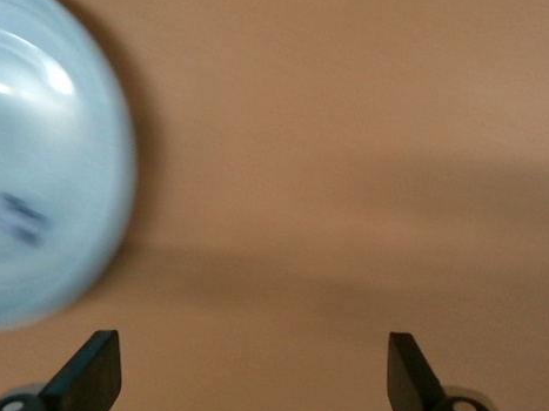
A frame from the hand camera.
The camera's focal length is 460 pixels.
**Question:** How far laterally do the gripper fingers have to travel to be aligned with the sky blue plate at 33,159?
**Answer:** Left: 5.2 in

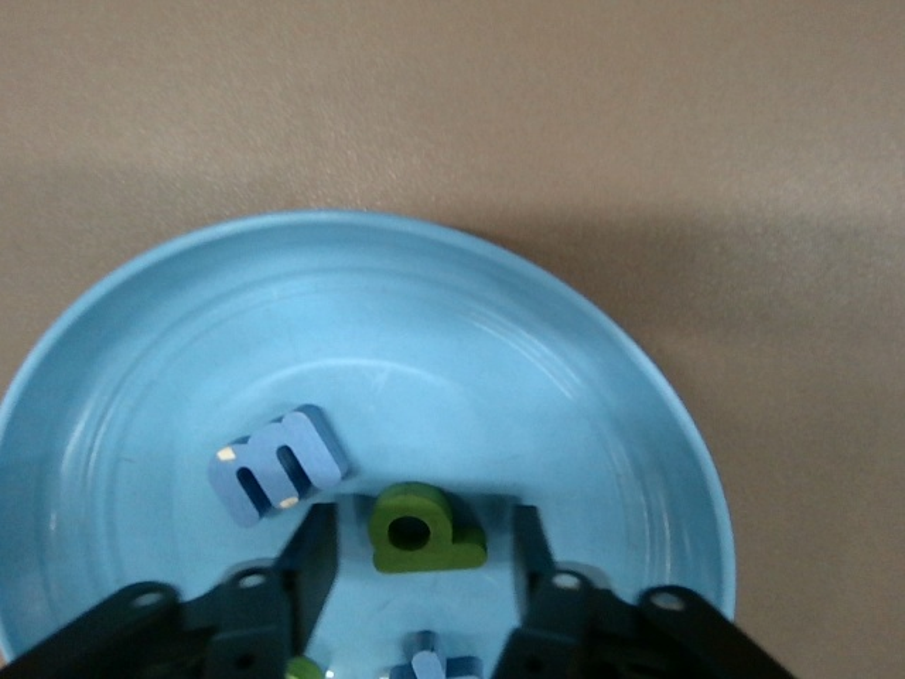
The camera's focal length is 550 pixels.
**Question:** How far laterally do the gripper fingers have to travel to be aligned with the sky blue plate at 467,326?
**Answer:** Right: 0.5 in

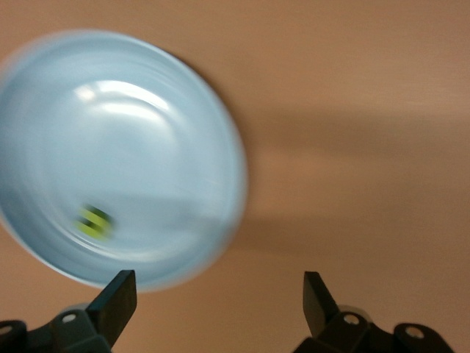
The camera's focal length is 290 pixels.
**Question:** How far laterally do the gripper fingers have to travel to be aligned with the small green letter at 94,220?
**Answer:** Left: 4.4 in

